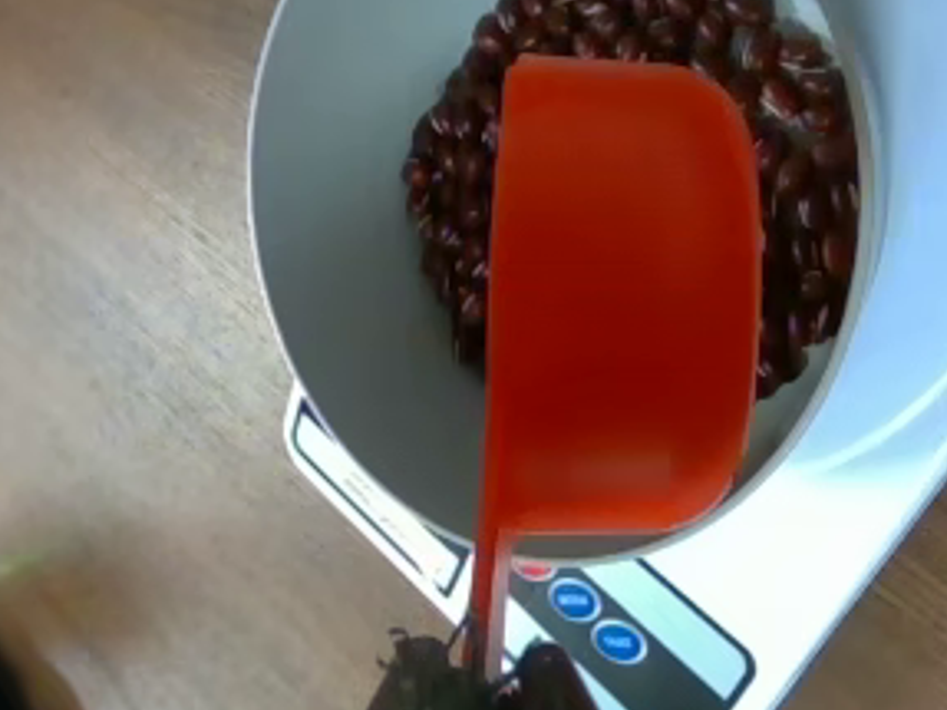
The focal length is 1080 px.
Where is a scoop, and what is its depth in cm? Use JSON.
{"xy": [625, 206], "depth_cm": 10.0}
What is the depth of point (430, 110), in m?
0.22
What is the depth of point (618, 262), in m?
0.10
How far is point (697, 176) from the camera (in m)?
0.10
